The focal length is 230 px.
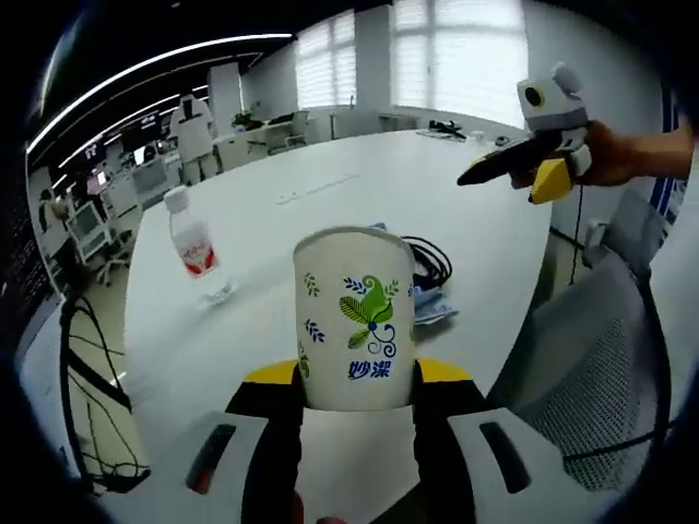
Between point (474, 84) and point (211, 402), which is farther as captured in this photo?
point (474, 84)

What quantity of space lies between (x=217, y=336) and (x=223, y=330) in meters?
0.013

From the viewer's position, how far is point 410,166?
0.778 metres

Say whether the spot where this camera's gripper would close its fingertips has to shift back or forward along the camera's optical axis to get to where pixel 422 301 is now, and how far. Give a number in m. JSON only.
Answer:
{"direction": "forward", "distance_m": 0.148}

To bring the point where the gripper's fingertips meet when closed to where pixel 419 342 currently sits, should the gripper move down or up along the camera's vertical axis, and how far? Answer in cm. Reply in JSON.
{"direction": "down", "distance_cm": 4.6}

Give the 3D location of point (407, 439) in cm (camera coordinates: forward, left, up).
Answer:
(17.0, -4.8, -17.2)

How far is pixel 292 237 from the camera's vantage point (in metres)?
0.435

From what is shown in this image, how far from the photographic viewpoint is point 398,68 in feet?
7.156

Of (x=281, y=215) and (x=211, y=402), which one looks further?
(x=281, y=215)

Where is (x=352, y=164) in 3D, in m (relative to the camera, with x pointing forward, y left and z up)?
(0.806, 0.020, 0.357)

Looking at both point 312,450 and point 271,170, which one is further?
point 271,170

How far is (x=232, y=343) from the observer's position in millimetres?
255

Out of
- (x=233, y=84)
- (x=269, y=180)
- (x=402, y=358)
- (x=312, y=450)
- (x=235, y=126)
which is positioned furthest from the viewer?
(x=233, y=84)

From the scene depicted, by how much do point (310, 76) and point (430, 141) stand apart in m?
3.659

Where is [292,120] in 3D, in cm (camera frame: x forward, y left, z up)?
(298.0, 100.4, 214.8)

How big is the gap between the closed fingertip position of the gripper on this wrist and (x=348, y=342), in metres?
0.043

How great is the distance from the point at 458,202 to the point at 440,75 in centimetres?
248.7

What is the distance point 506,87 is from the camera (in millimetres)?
1468

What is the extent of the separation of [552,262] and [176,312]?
7.412ft

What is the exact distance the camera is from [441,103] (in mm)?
2104

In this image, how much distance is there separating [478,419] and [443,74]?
297.7 centimetres

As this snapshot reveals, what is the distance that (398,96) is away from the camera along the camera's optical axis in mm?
2455

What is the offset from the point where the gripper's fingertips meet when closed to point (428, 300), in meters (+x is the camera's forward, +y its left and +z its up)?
(0.160, -0.093, -0.001)

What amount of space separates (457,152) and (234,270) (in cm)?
114.7

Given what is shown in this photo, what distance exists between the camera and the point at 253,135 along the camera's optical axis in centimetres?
286.0

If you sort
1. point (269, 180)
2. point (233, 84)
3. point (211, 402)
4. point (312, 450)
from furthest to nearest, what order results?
point (233, 84)
point (269, 180)
point (211, 402)
point (312, 450)

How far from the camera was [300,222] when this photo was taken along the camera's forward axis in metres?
0.479
